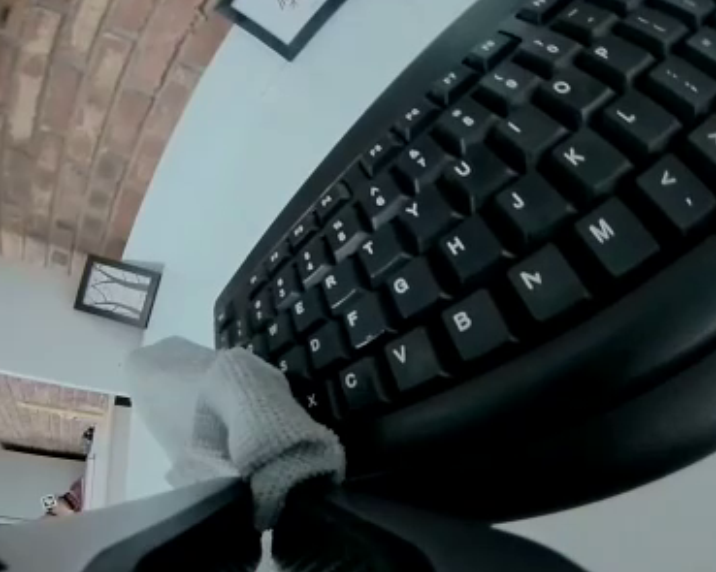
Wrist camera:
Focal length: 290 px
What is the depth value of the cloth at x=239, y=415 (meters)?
~0.091 meters
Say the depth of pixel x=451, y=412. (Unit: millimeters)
~75 millimeters
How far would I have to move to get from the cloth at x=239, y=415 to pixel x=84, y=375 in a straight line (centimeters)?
~50.5 centimeters
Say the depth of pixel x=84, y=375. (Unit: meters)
~0.349 meters
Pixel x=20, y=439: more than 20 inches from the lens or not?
yes
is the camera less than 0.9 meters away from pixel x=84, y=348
yes
